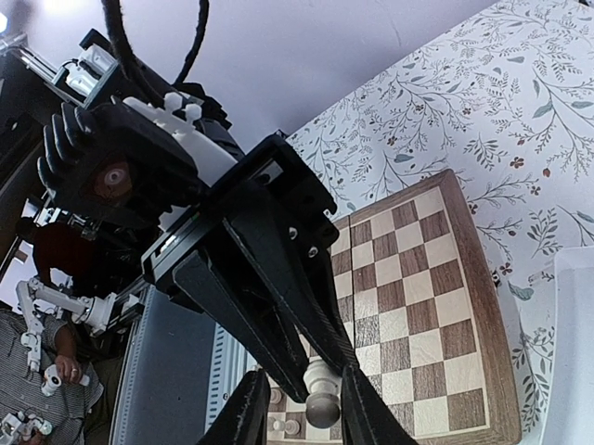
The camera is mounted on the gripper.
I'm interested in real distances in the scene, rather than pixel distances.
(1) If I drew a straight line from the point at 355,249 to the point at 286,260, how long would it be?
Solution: 26 centimeters.
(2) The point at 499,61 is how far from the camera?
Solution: 38 centimeters.
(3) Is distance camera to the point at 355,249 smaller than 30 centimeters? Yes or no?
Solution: No.
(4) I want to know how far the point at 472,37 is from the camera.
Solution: 46 centimeters.
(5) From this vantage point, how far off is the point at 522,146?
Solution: 30 centimeters.
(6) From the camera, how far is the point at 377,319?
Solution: 30 centimeters.
